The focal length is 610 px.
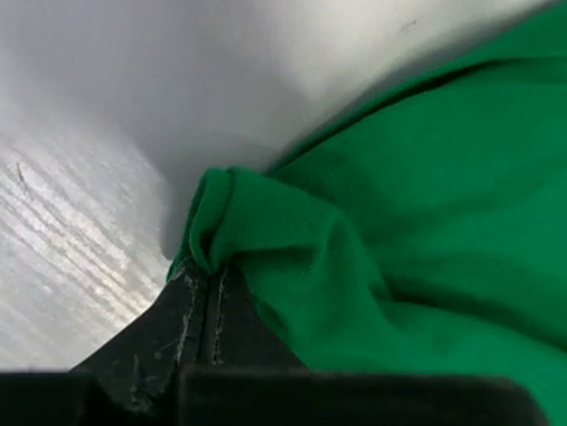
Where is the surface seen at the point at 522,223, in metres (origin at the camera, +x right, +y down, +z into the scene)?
(0.075, 0.003, 0.199)

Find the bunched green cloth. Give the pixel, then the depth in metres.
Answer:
(253,233), 0.148 metres

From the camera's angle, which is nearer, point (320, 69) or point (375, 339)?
point (320, 69)

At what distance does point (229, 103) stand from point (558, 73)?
0.294 feet

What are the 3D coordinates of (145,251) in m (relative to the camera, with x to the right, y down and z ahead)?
(-0.038, 0.010, 0.165)

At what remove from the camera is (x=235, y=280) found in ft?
0.42

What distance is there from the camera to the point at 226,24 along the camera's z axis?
0.442 ft

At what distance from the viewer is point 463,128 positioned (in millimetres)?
170

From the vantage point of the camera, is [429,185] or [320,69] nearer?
[320,69]

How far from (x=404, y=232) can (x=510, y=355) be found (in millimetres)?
81

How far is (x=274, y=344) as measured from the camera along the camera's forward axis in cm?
9.4

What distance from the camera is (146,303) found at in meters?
0.18

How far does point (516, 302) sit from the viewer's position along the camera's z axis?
0.22 m

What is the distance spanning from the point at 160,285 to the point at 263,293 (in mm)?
36

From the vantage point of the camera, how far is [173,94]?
0.14m

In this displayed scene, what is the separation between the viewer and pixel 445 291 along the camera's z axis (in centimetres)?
20.6

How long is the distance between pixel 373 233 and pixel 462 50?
57 mm
